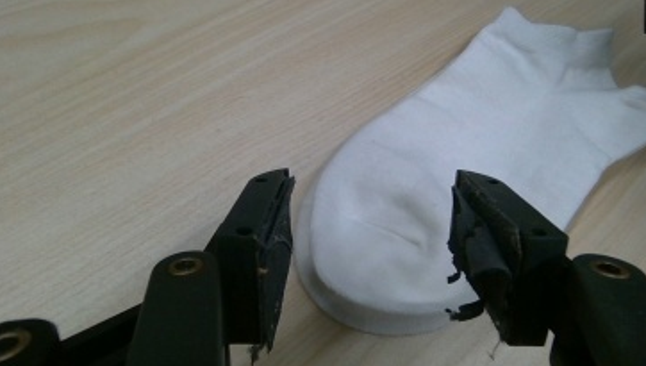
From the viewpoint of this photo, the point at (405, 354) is 12.5 cm away.
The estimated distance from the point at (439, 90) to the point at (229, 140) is 9.7 cm.
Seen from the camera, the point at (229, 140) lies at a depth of 15.3 cm.
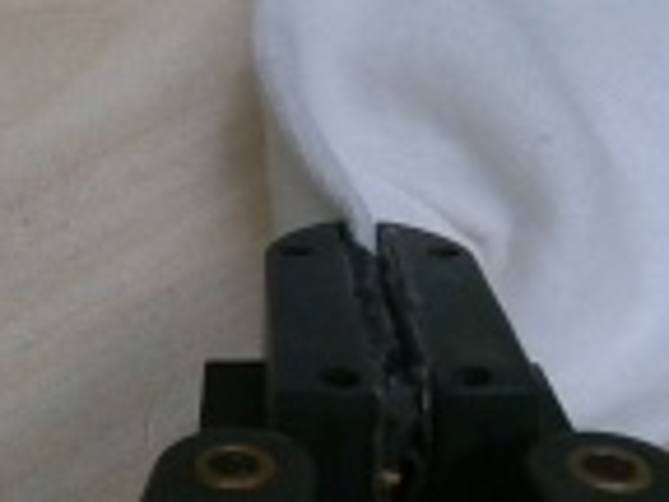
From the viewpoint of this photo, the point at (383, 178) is 11.0 cm away.
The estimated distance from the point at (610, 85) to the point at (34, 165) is 7.2 cm.
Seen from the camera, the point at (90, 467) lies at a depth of 10.7 cm.
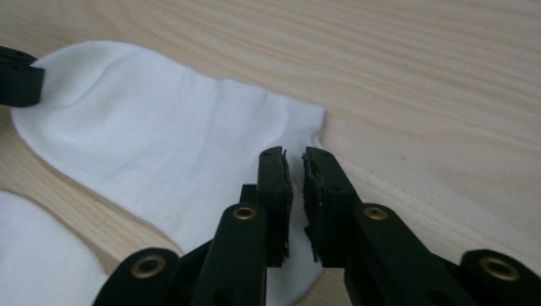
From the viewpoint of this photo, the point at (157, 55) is 16.4 cm away.
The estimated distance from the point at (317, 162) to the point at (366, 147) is 5.1 cm.
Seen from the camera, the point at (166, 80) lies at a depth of 15.7 cm.
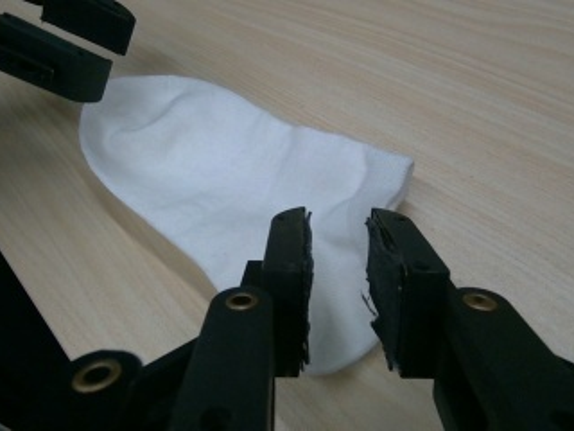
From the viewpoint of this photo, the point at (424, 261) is 7.4 cm away.
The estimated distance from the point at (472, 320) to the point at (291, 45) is 20.6 cm.
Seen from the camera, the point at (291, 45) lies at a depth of 23.0 cm.
